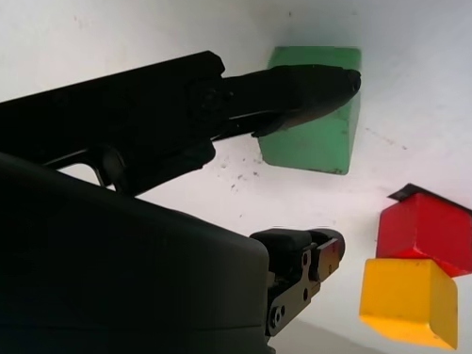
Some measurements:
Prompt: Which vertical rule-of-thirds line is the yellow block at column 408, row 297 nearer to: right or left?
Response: Right.

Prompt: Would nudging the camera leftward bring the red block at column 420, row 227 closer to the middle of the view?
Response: No.

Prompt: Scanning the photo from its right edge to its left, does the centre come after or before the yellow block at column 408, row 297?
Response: After.

